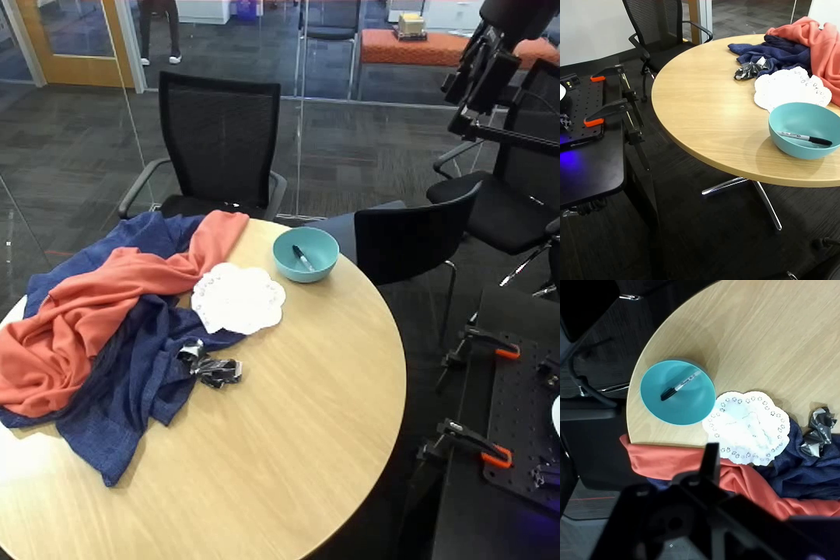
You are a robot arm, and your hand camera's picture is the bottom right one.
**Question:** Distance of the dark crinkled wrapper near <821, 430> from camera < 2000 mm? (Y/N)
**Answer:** Y

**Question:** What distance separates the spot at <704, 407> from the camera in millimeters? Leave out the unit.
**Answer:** 701

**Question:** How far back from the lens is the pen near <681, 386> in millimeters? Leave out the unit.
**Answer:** 667

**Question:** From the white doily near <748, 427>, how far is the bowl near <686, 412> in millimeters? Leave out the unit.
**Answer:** 175

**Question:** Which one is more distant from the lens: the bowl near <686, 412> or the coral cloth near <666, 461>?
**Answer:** coral cloth

